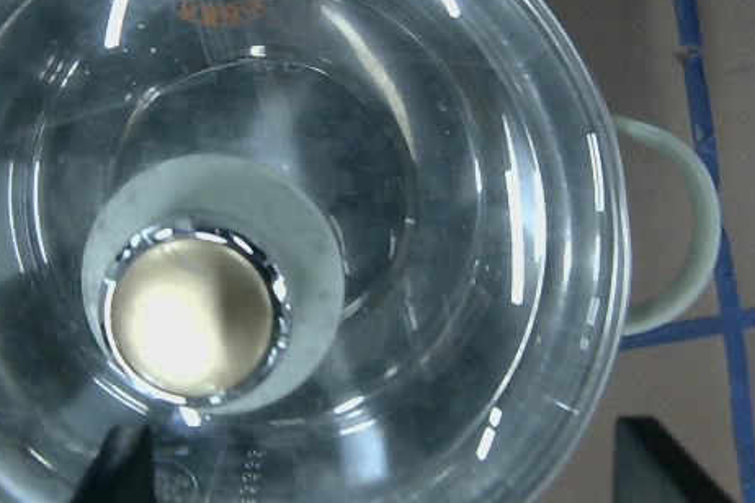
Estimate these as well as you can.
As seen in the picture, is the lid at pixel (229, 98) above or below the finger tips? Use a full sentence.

The lid at pixel (229, 98) appears above the finger tips in the picture.

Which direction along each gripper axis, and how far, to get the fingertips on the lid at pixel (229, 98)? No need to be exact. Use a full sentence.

For the tool tip to get to the lid, move it 52 mm to the left, 71 mm up and 169 mm forward.

